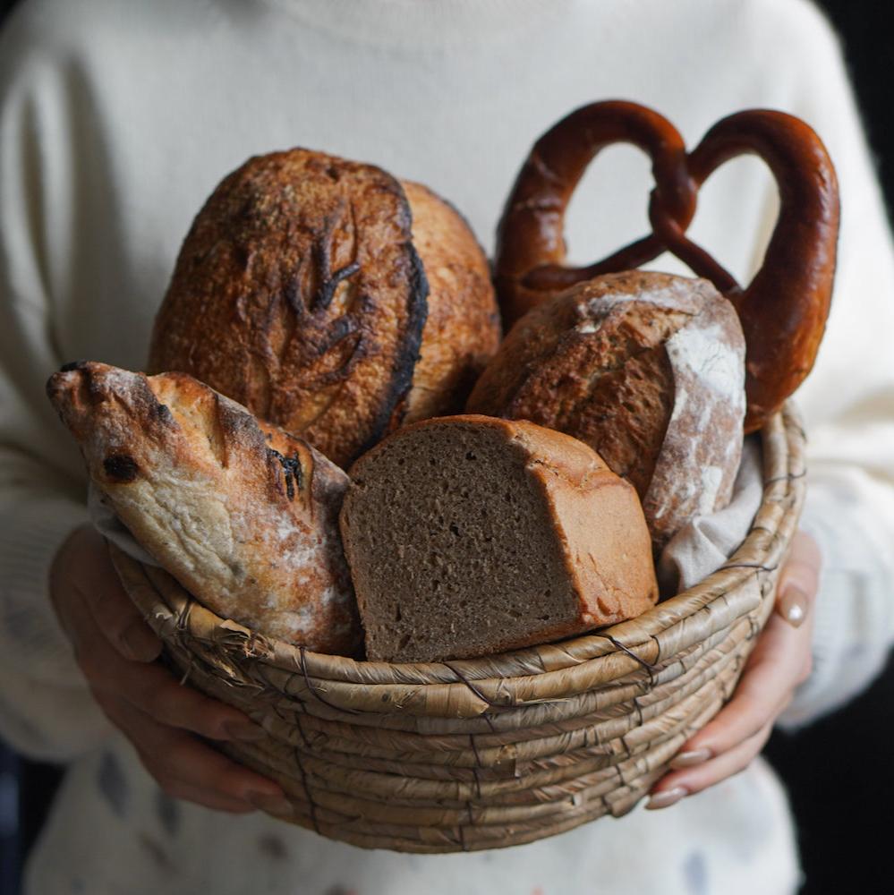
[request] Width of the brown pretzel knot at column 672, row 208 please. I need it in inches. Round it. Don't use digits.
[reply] seven inches
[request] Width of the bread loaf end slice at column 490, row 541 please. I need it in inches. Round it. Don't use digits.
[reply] four inches
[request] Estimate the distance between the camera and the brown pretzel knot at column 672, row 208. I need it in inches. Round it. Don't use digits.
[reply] thirty inches
